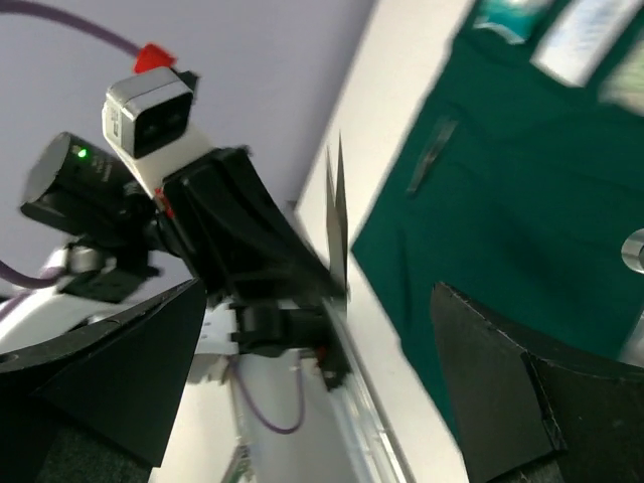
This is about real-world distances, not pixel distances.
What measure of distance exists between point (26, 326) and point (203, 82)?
1.411 ft

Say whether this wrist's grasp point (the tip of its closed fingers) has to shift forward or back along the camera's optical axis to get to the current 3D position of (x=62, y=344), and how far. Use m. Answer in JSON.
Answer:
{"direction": "back", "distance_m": 0.064}

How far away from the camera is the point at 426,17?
19.19 inches

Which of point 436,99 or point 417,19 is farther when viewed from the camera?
point 417,19

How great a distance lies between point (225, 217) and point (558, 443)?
0.213 m

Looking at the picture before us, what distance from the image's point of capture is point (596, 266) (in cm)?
28.4

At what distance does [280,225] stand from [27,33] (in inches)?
20.99

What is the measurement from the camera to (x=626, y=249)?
0.876 ft

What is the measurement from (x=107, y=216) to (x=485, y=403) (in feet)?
0.923

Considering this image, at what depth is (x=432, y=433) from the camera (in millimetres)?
416

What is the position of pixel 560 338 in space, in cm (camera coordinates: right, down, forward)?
(17.8, 7.7, 30.2)

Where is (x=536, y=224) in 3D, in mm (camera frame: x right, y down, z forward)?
(173, -12, 329)

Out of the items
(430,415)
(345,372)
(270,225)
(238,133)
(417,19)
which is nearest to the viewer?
(270,225)

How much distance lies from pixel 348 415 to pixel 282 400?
0.245m

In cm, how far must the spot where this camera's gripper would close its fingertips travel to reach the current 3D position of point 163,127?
15.1

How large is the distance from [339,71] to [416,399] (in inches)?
21.24

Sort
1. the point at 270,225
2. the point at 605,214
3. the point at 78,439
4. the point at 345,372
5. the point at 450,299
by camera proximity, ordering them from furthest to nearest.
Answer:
the point at 345,372
the point at 605,214
the point at 270,225
the point at 450,299
the point at 78,439

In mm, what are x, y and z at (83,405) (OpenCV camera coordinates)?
(-49, 33, 78)

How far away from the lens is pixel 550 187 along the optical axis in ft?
1.052

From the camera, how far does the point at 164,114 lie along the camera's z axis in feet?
0.742

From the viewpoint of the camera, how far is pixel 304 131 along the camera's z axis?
0.743 m

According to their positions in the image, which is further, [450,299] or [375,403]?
[375,403]

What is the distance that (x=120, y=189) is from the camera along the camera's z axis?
0.935 feet

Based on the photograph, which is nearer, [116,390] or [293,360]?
[116,390]

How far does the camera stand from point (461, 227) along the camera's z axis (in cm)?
40.4

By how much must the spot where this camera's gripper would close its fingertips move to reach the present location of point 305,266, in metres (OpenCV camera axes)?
(-0.010, -0.002, 0.100)

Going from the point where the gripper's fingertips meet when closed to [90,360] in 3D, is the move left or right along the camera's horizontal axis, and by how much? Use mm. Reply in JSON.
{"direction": "left", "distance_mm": 43}
